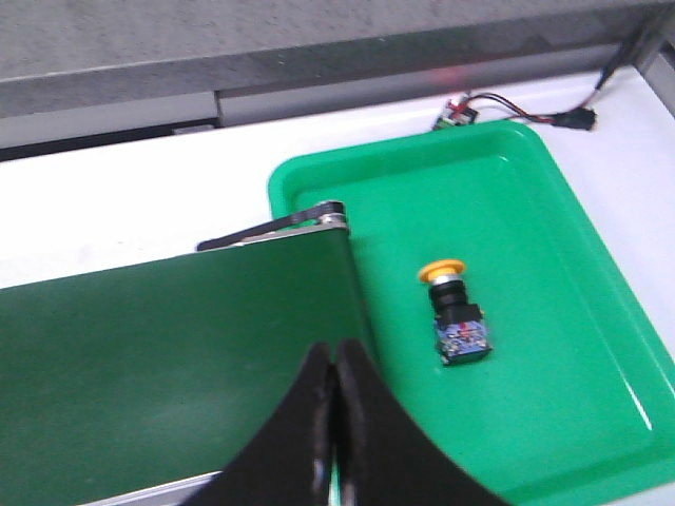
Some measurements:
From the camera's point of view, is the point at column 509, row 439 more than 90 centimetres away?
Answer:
no
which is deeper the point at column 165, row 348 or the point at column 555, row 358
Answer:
the point at column 555, row 358
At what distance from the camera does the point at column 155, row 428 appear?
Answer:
31.2 centimetres
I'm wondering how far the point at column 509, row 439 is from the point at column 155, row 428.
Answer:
24.2 centimetres
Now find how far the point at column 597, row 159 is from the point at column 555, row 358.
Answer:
22.6 centimetres
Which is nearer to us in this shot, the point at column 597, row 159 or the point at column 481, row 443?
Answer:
the point at column 481, row 443
